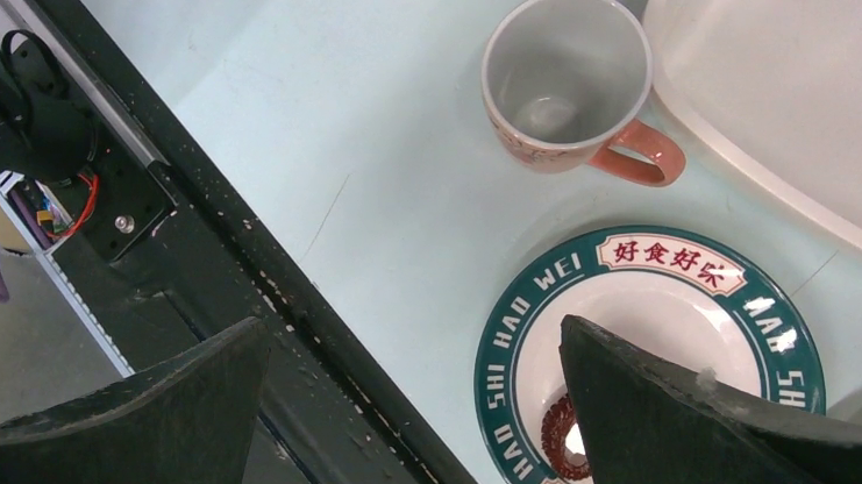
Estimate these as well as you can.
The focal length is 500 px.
**Question:** Compute the distance along the gripper's forward axis from the finger tips to the pink-handled mug @ [565, 58]. Use m. Return JSON.
**Answer:** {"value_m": 0.195}

**Question:** The gripper must shift which way to line up with the pink-handled mug @ [565, 58], left or right? Return JSON.
**Answer:** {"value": "right"}

